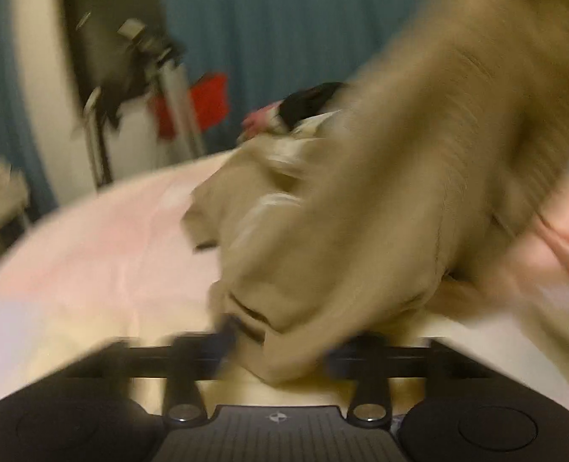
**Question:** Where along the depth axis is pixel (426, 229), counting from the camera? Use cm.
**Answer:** ~10.6 cm

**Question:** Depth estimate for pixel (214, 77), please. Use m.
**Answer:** ~1.098 m

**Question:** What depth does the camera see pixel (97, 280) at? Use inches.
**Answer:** ~10.2 in

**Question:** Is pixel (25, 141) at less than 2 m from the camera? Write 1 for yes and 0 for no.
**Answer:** 1

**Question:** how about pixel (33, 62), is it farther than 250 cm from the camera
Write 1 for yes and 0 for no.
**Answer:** 0

